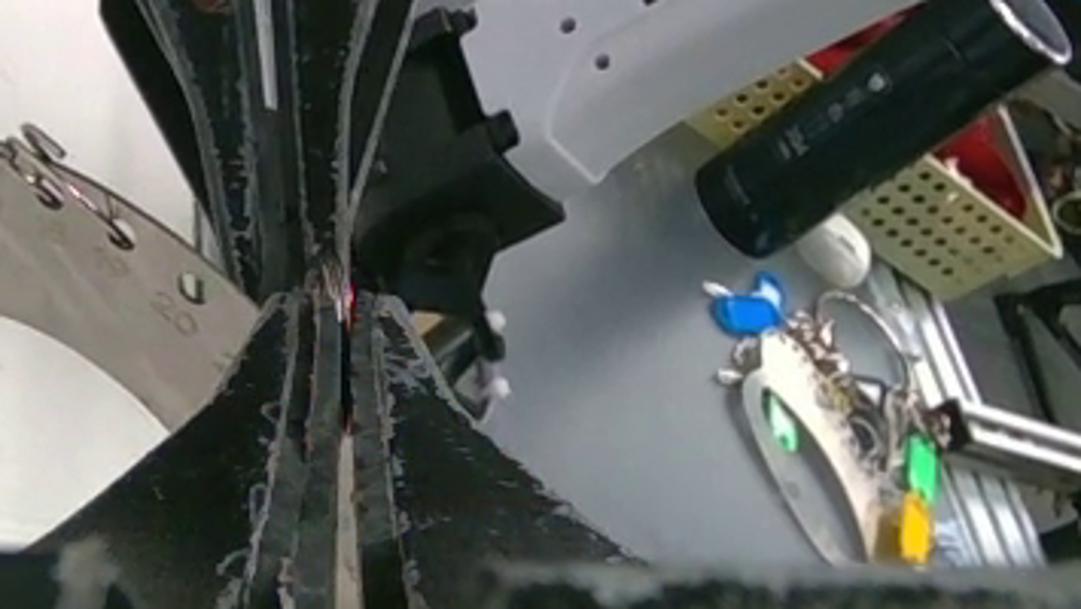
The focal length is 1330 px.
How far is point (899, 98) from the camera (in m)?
0.71
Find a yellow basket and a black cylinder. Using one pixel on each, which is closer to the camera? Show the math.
Yellow basket: pixel (930, 223), depth ≈ 85.3 cm
Black cylinder: pixel (975, 41), depth ≈ 68.0 cm
Compare the depths: 68.0 < 85.3
Answer: black cylinder
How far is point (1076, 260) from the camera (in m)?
3.24
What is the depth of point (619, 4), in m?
0.43
